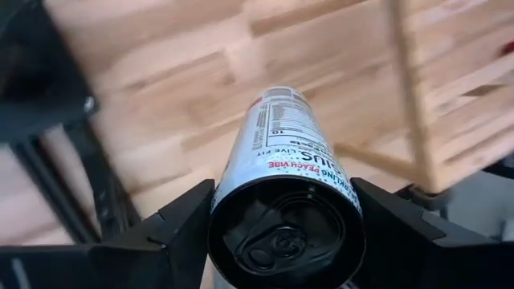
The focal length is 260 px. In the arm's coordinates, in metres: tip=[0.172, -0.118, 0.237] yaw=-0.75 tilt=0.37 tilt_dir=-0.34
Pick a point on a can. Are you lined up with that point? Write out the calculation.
Can: at (286, 242)
Going straight down, the gripper lands at: (282, 191)
Offset right in the picture ≈ -0.010 m
Offset up in the picture ≈ -0.007 m
Picture right, in the arm's axes = (cos(yaw), sin(yaw)) = (cos(-0.75), sin(-0.75)) = (0.732, -0.682)
Picture up, in the arm's axes = (-sin(yaw), cos(yaw)) = (0.682, 0.732)
Move = offset right * picture right + offset up * picture up = -0.010 * (0.732, -0.682) + (-0.007) * (0.682, 0.732) = (-0.012, 0.002) m
New position = tip + move = (0.172, -0.118) + (-0.012, 0.002) = (0.160, -0.116) m
Length of the move = sqrt((-0.012)^2 + 0.002^2) = 0.012 m
Lined up (within 0.02 m)? 0.012 < 0.02, so yes
